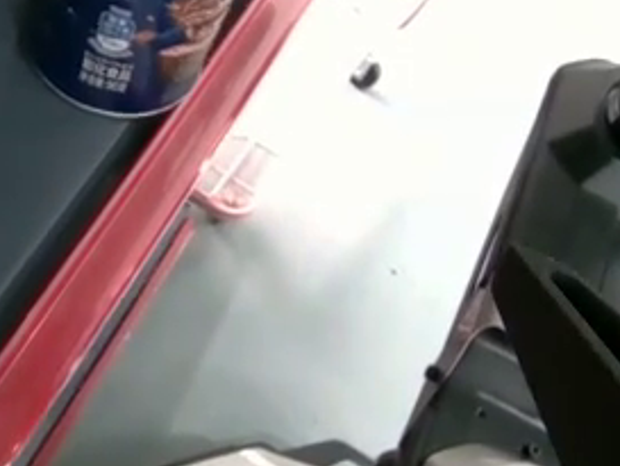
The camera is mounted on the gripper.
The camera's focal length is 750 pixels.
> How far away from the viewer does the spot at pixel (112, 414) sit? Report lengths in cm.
109.7 cm
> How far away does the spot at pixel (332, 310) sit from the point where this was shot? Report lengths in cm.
138.8 cm
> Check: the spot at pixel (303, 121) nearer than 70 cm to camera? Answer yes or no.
no
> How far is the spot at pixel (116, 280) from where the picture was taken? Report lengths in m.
0.242 m
